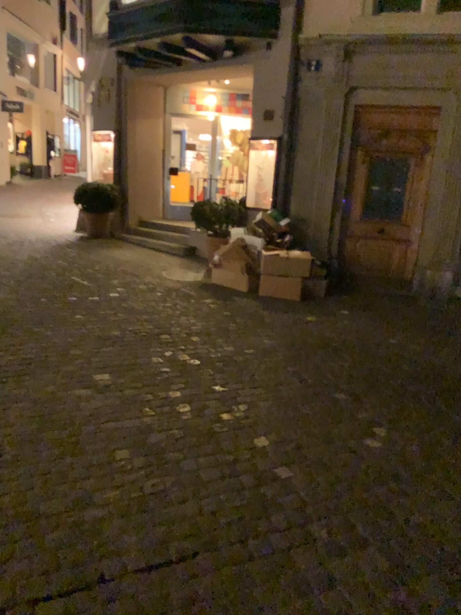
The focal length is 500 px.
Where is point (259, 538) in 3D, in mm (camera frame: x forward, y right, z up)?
(1987, 118, -939)

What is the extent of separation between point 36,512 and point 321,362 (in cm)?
265

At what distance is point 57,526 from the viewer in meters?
1.96

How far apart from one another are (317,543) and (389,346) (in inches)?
120

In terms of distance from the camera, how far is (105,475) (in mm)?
2311

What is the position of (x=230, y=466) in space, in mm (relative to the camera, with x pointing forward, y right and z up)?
(2486, 5, -818)

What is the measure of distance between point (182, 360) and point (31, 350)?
1146 millimetres

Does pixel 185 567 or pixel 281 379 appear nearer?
pixel 185 567

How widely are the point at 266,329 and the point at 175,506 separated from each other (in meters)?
2.85

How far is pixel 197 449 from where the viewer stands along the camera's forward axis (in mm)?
2615

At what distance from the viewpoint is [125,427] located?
2.76 meters

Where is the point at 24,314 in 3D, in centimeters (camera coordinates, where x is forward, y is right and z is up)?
(467, -191, -13)

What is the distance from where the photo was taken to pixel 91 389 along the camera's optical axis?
3.21m

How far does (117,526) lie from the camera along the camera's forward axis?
199 centimetres

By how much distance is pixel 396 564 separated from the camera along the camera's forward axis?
1.90m

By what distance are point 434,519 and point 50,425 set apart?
1.97 meters

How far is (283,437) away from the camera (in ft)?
9.29

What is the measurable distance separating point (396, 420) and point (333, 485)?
3.26 feet

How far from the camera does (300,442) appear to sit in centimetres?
279
